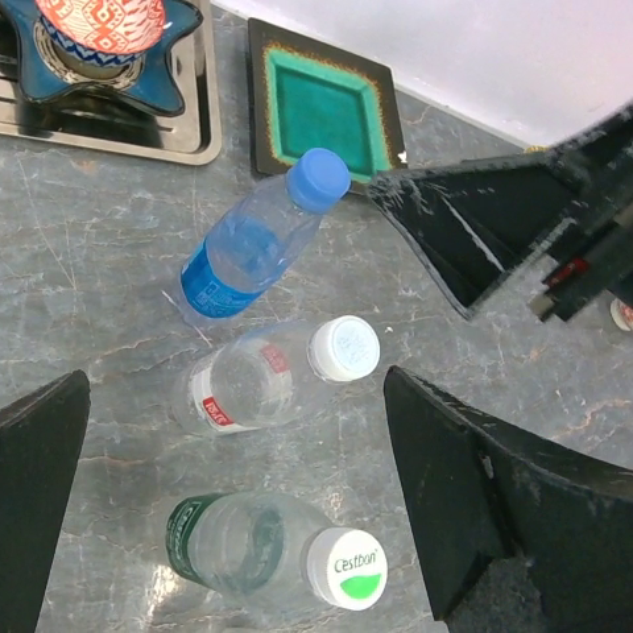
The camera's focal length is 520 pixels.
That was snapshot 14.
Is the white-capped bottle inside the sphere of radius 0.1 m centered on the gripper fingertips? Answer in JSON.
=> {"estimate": false}
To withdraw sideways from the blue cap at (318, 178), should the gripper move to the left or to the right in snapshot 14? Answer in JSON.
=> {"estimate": "left"}
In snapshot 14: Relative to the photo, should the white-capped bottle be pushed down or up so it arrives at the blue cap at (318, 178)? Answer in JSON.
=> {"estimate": "up"}
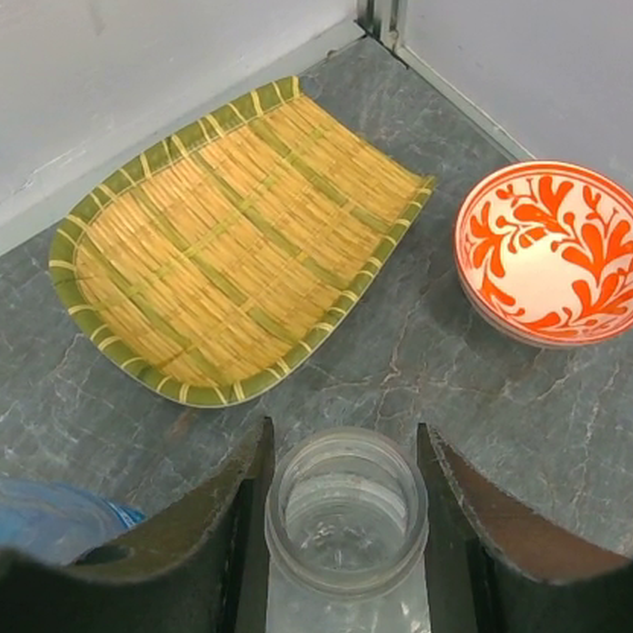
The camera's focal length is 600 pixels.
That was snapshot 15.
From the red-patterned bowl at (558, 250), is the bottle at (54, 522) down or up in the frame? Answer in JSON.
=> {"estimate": "down"}
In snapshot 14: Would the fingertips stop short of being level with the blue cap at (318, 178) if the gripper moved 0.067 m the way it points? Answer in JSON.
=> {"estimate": true}
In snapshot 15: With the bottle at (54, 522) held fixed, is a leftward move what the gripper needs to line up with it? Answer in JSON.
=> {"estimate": true}
